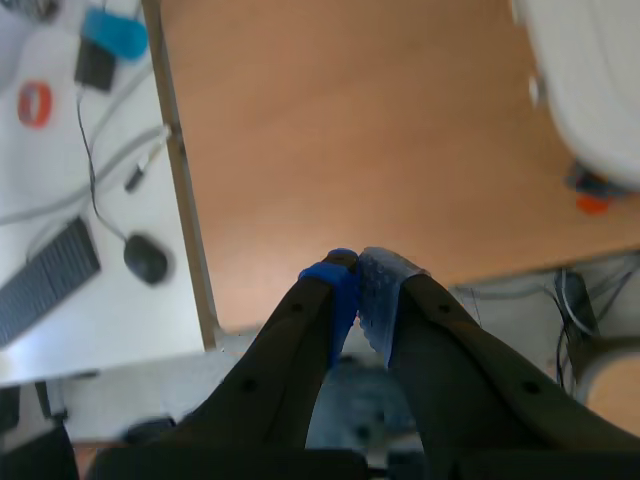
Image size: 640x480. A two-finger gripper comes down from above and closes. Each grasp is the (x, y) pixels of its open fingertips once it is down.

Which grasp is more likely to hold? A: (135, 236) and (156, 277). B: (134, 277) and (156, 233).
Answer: B

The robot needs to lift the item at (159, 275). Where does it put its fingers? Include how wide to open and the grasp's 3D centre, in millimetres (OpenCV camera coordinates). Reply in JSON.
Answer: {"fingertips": [[144, 287], [162, 238]], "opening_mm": 88, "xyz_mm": [-270, 25, 624]}

